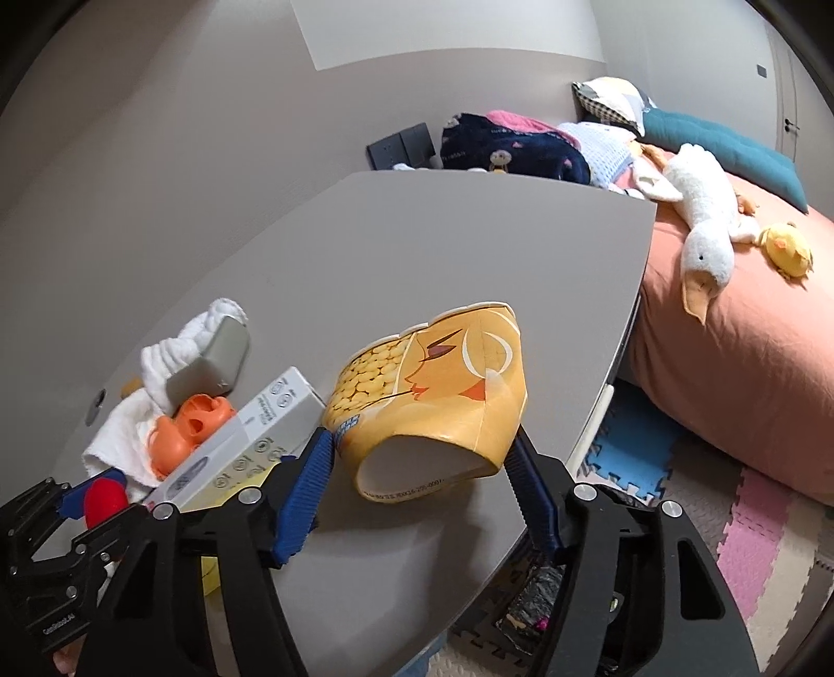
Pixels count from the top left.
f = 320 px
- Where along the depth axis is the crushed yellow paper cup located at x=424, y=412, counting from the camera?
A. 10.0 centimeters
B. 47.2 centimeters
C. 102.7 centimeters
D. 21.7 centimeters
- A
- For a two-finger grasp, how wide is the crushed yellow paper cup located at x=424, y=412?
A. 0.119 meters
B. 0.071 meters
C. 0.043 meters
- B
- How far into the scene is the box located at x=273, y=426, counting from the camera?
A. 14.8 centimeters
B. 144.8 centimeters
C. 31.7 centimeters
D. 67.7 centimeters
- A
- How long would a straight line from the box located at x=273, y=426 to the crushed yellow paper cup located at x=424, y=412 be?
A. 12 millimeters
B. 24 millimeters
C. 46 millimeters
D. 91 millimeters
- D
